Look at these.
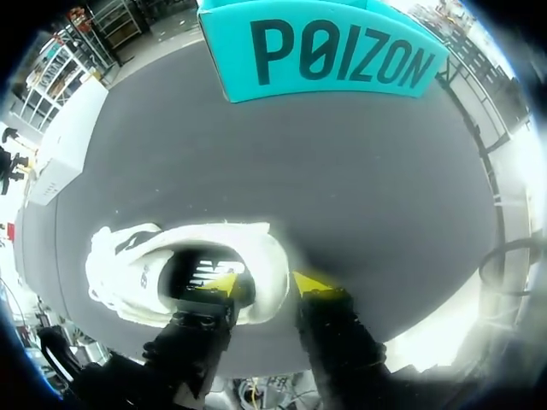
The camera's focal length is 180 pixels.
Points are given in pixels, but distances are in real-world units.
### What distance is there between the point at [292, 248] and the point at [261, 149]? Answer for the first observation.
0.127 m

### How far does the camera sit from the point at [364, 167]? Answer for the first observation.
0.208 m

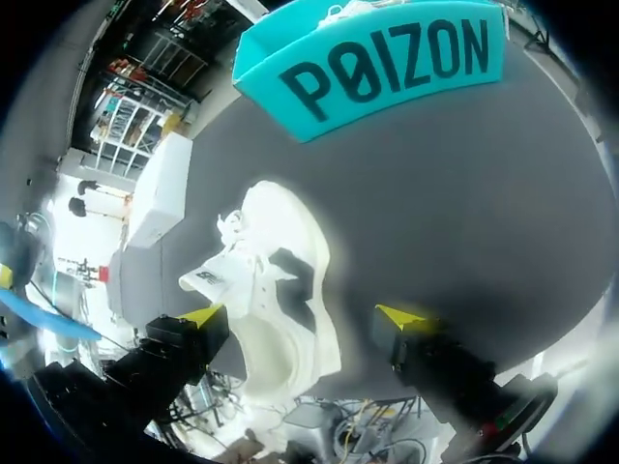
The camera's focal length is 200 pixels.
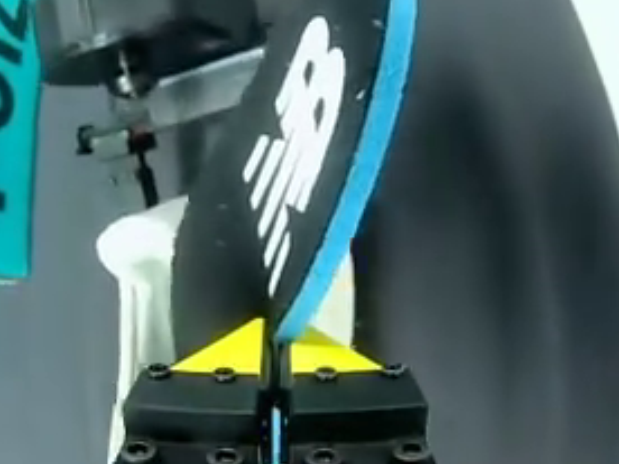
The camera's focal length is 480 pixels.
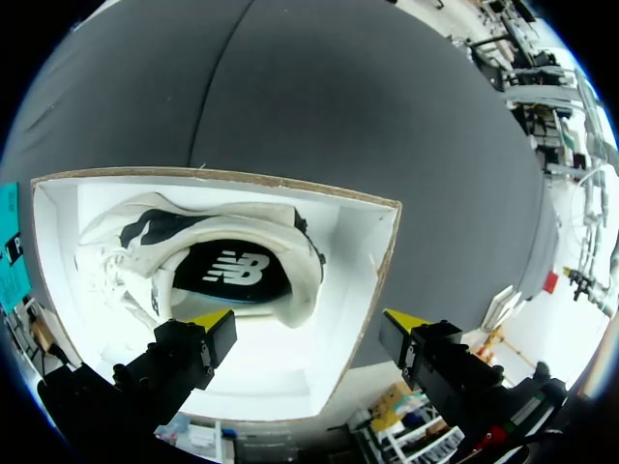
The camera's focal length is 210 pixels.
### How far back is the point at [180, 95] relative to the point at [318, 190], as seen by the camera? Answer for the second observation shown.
2.197 m

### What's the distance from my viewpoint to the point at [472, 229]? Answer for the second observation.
0.171 m

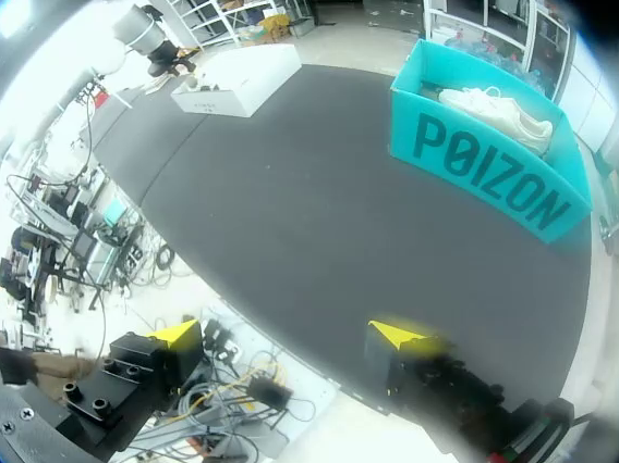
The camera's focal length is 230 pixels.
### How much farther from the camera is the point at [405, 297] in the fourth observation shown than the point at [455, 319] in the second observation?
0.138 m

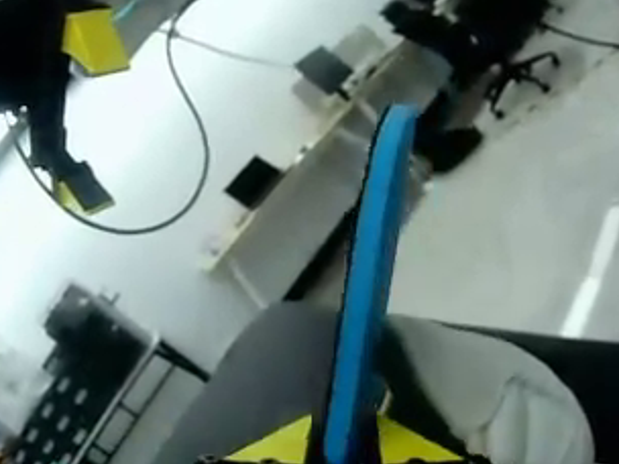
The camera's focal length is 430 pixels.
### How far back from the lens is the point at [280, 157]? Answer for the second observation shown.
0.337 m

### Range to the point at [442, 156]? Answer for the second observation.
0.198 m

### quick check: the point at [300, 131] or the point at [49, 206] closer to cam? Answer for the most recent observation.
the point at [49, 206]

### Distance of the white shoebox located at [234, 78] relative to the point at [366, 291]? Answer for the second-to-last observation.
0.707 m

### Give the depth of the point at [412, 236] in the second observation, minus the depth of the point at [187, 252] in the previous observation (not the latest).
-0.232 m

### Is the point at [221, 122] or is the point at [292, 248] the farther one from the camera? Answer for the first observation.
the point at [221, 122]

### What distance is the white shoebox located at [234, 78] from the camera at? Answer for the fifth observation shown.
0.587 m

